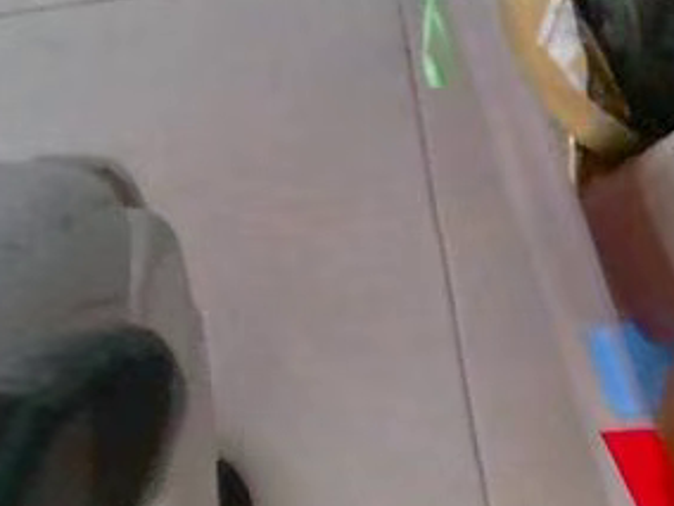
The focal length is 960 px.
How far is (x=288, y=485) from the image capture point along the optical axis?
1.840 ft

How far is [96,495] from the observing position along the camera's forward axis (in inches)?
3.33

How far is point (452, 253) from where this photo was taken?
580 millimetres

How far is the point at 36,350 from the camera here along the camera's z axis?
8.8cm

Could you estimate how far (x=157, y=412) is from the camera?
10.2 cm

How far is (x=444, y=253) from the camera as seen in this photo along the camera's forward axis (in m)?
0.580

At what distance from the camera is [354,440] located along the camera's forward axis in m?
0.565

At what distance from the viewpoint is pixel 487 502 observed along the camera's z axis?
1.816 ft

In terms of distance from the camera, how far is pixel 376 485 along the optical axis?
55.9cm
